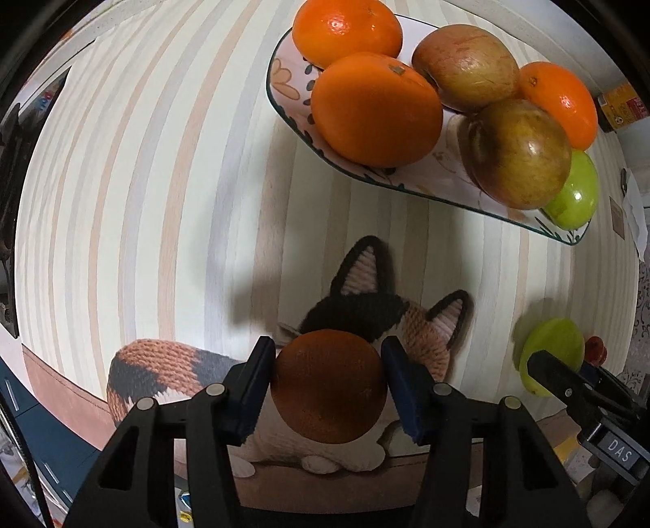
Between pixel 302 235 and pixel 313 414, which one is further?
pixel 302 235

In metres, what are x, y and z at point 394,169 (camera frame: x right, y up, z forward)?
(0.035, 0.055, 0.116)

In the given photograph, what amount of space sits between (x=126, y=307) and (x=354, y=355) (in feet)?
0.49

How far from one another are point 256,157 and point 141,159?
89mm

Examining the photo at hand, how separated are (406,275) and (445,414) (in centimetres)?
8.7

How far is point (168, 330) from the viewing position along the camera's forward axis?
0.424 feet

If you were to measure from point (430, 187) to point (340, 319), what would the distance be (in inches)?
3.36

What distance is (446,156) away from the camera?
126mm

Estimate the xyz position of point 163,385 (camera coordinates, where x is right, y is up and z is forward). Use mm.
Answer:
(-111, -74, 130)

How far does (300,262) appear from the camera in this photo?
0.434ft

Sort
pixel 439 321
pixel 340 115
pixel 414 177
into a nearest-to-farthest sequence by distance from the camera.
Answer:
1. pixel 340 115
2. pixel 414 177
3. pixel 439 321

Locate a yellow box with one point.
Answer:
[620,108]

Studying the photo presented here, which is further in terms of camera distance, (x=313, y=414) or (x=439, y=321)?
(x=439, y=321)

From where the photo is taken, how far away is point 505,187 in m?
0.10

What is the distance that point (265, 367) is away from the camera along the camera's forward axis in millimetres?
95

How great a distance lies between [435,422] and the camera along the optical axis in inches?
2.43

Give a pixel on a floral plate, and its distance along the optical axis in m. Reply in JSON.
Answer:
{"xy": [283, 77], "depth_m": 0.103}

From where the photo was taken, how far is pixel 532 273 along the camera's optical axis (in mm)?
142

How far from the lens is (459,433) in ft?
0.17
